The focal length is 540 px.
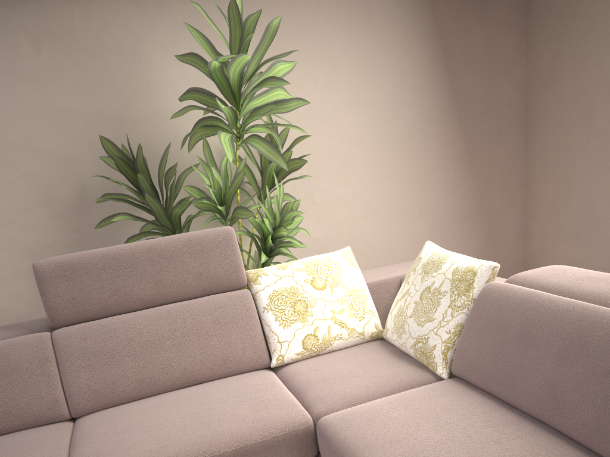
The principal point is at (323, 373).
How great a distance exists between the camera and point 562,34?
3.10 m

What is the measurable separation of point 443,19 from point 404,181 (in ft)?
3.00

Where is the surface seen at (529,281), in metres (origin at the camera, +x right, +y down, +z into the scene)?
(0.68, -0.30, 1.78)

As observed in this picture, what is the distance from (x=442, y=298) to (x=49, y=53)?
7.29 feet

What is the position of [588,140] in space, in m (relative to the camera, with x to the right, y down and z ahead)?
(1.53, -1.34, 3.11)

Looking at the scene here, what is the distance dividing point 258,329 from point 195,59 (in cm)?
113

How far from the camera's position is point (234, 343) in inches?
85.9

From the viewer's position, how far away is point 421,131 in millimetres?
3311

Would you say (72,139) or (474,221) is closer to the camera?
(72,139)

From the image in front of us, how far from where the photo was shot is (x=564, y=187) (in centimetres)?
337

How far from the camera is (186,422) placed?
1.83 metres

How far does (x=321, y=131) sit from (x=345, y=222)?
0.53m

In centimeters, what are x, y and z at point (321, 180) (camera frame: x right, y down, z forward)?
(-1, -114, 319)

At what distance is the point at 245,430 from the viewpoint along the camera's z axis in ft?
5.75

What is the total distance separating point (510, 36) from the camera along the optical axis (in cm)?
332

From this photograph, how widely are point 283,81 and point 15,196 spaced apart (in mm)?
1498

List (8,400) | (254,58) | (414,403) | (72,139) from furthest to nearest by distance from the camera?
(72,139) > (254,58) > (8,400) > (414,403)

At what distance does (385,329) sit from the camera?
227 cm

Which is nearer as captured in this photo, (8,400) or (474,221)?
(8,400)

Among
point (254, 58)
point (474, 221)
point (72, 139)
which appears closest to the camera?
point (254, 58)

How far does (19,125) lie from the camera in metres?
2.61

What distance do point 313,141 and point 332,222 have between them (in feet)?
1.54

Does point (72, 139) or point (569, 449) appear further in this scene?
point (72, 139)
